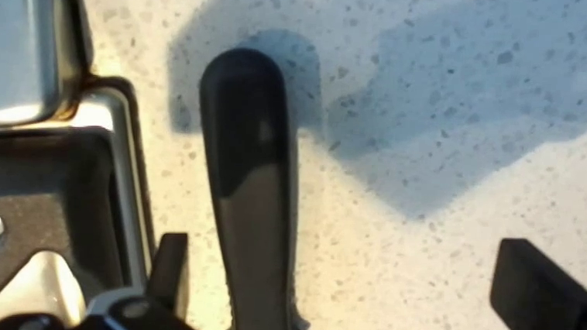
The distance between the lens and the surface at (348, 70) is 20.6cm.
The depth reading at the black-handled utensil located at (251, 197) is 19.7cm.
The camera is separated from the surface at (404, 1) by 20.0cm.
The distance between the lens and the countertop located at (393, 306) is 24.6cm.
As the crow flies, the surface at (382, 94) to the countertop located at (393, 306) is 9.3cm.
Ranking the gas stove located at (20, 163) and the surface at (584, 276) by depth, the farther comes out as the surface at (584, 276).
